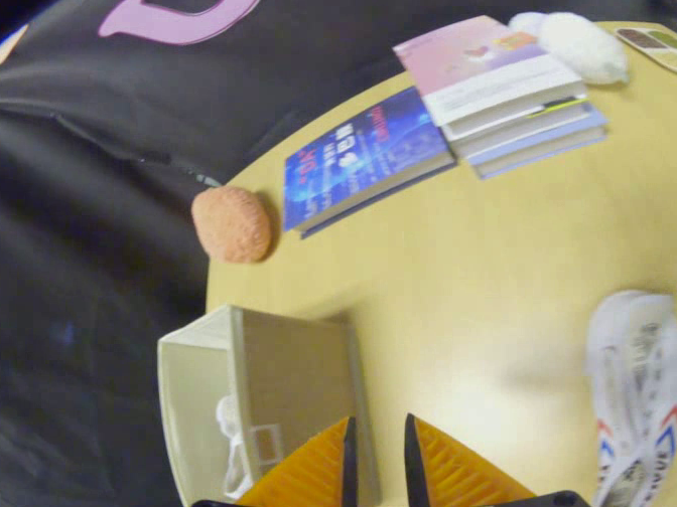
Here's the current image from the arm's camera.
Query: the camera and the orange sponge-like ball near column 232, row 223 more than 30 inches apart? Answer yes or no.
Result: no
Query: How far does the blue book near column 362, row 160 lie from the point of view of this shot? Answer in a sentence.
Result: From the lens, the blue book near column 362, row 160 is about 16.7 inches away.
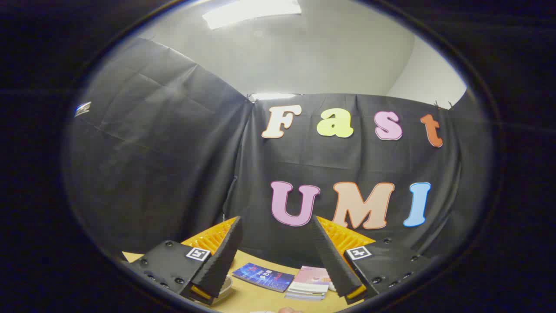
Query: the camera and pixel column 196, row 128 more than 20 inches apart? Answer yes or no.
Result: yes
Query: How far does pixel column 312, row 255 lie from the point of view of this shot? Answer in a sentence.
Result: From the lens, pixel column 312, row 255 is about 27.2 inches away.
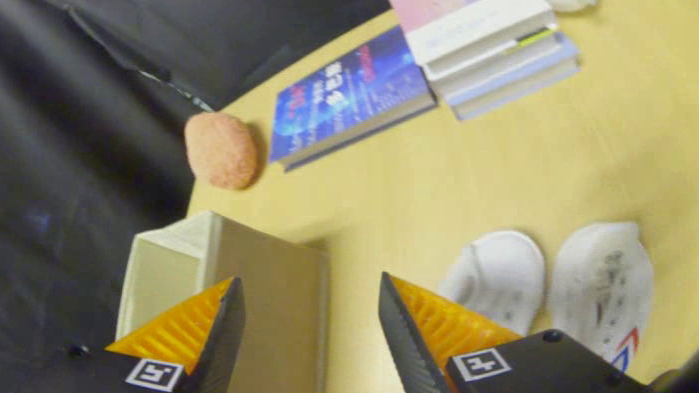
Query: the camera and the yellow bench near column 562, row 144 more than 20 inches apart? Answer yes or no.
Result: no
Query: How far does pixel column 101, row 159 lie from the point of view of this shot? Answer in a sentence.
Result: From the lens, pixel column 101, row 159 is about 23.1 inches away.
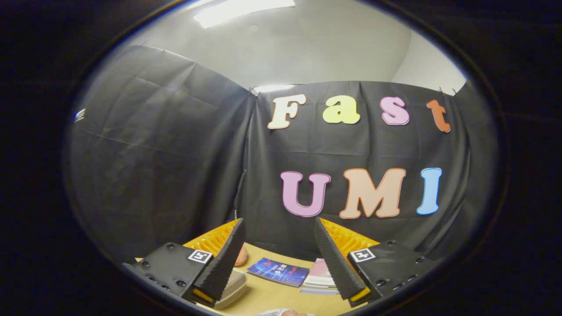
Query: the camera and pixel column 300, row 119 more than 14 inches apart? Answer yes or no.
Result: yes
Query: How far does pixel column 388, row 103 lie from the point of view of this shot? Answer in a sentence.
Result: From the lens, pixel column 388, row 103 is about 23.8 inches away.
